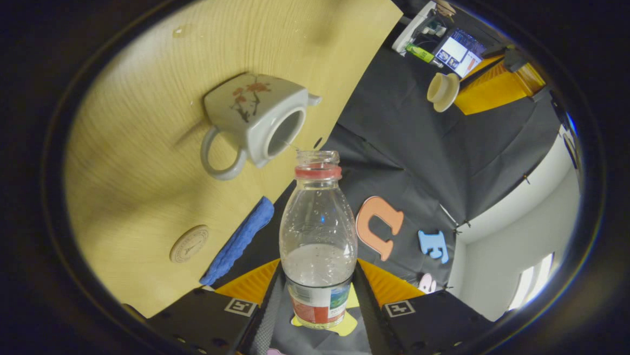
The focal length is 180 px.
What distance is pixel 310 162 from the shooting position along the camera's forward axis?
11.0 cm

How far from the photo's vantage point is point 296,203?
110mm

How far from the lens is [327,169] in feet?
0.348

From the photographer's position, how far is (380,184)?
2.931ft

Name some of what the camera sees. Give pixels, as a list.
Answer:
- wooden table (137, 94)
- white flowered teapot (255, 118)
- clear water bottle (318, 224)
- round coaster (189, 244)
- cream teapot lid (443, 92)

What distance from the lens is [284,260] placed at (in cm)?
10.8

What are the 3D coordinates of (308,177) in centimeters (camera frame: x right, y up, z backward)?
(-0.4, 0.0, -10.7)

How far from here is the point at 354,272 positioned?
4.50 inches

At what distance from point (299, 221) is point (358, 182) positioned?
2.519ft

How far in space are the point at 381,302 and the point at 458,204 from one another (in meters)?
1.341

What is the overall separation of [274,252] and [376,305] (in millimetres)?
618

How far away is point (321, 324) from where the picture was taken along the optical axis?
0.359 ft

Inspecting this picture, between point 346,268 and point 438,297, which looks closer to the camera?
point 438,297

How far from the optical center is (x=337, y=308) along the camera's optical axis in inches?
4.20

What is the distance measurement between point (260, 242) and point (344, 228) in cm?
60.1

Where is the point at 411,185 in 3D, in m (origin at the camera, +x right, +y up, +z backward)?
(0.578, -0.039, -0.958)

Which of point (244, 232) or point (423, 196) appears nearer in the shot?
point (244, 232)

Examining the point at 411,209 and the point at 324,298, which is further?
the point at 411,209
